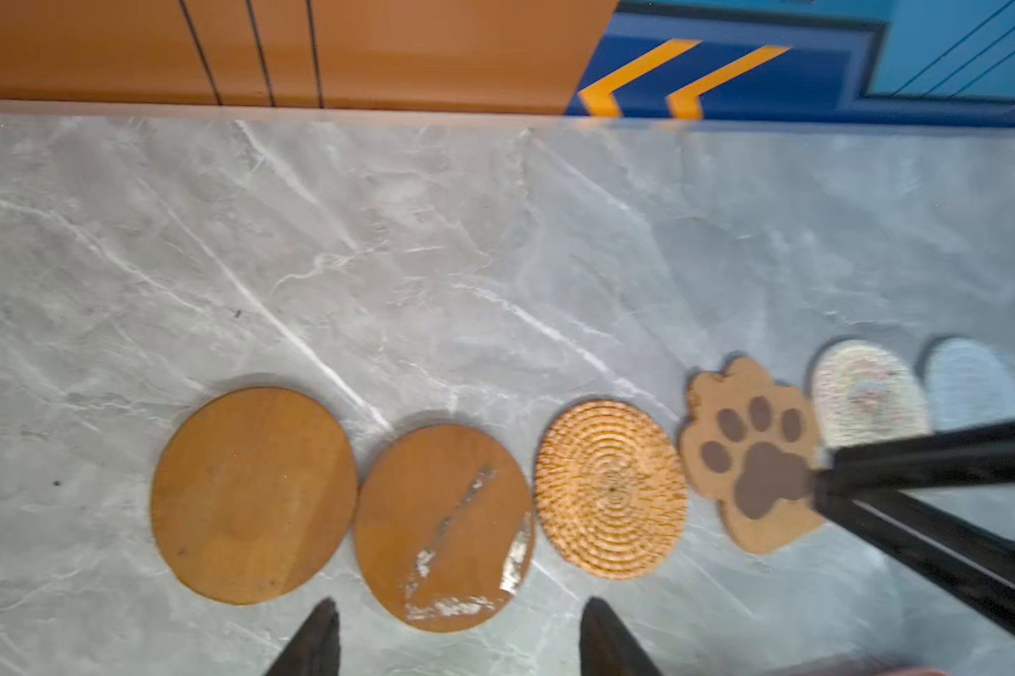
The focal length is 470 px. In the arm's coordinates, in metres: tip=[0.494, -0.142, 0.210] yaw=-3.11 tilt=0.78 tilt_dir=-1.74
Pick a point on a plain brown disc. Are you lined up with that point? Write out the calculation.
Plain brown disc: at (254, 492)
Going straight down, the gripper lands at: (397, 556)
Gap right in the image ≈ -0.081 m
Gap up in the image ≈ 0.033 m
Image right, in the arm's axes = (cos(yaw), sin(yaw)) = (cos(-3.11), sin(-3.11)) = (-1.000, -0.032)
Image up, in the arm's axes = (-sin(yaw), cos(yaw)) = (0.032, -1.000)
Move = gap right × image right + gap up × image up = -0.081 × (-1.000, -0.032) + 0.033 × (0.032, -1.000) = (0.082, -0.030) m
Goal = tip + move = (0.494, -0.142) + (0.082, -0.030) = (0.576, -0.172) m
Length of the move = √(0.082² + (-0.030)²) = 0.087 m
Lined up (within 0.02 m)? 0.087 ≥ 0.02, so no
